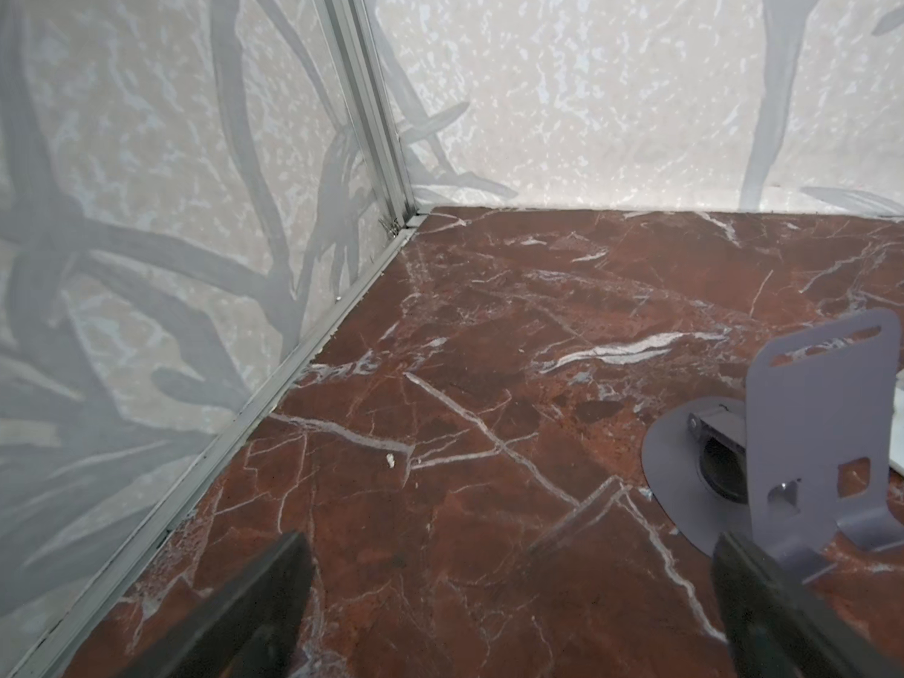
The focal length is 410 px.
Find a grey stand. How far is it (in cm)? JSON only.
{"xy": [814, 418], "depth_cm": 13.8}
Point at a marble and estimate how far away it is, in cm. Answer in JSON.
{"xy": [443, 450], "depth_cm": 23.1}
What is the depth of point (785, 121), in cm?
36.6
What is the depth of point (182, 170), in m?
0.28
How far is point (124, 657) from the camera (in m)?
0.17
